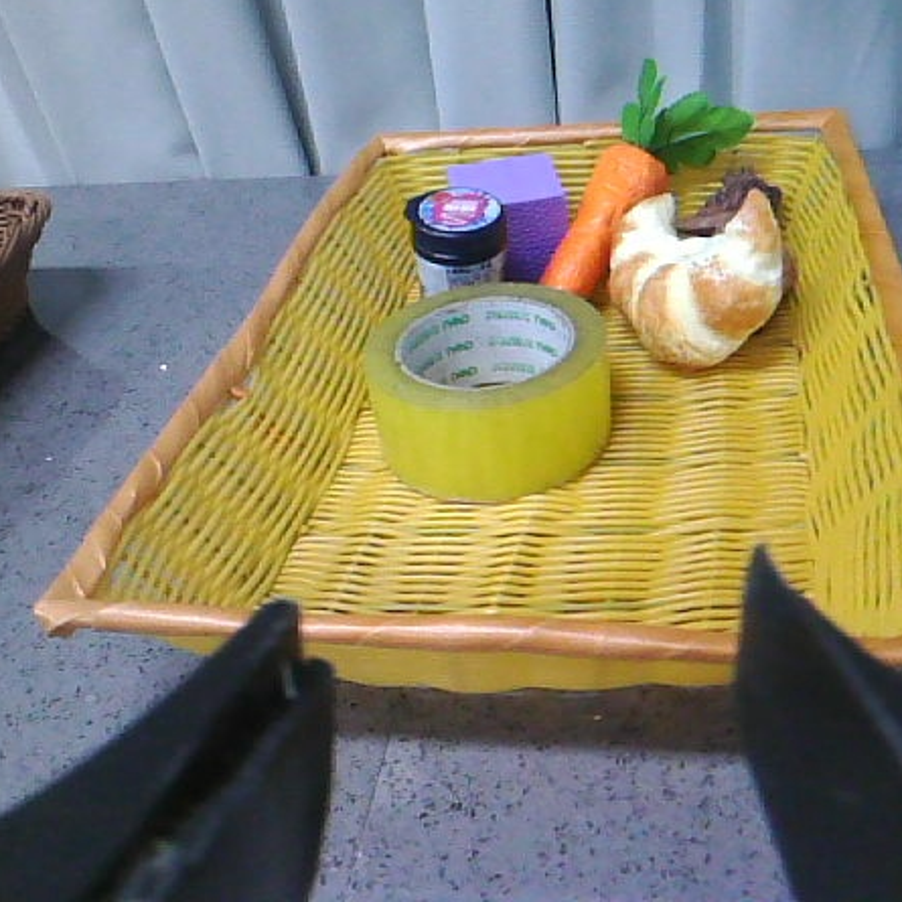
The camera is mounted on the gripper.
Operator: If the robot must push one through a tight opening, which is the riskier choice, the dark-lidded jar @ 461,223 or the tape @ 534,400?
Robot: the tape
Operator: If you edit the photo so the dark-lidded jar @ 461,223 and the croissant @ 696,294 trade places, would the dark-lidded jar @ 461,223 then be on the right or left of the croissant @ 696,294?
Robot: right
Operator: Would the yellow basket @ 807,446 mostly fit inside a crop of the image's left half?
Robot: no
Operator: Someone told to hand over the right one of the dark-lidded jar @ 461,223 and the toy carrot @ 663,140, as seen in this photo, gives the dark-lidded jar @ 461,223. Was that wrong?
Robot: yes
